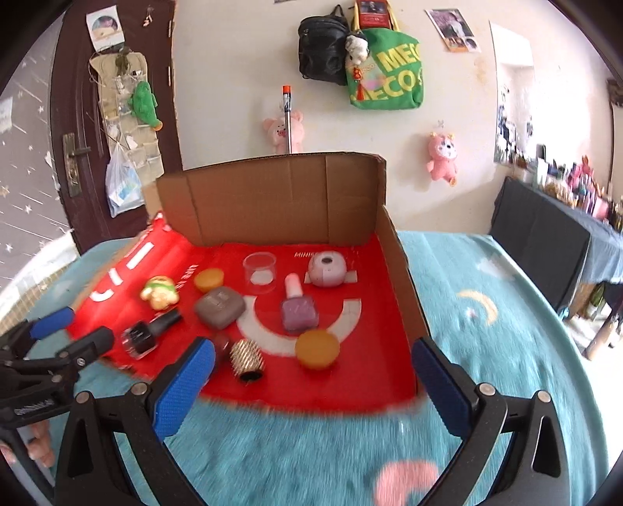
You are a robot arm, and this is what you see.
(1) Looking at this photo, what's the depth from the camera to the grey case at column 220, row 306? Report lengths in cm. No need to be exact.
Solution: about 23 cm
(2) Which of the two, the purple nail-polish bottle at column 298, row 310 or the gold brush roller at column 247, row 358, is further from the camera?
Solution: the purple nail-polish bottle
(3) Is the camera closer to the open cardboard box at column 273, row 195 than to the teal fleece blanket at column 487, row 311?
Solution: nope
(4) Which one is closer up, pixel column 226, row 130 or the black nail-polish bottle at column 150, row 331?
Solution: the black nail-polish bottle at column 150, row 331
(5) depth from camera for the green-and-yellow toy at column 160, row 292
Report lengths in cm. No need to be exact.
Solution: about 24 cm
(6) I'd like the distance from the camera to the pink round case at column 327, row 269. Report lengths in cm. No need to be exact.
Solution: about 27 cm
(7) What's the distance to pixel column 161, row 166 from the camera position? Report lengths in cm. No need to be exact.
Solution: about 100 cm
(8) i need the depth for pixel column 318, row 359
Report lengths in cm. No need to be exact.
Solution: about 18 cm
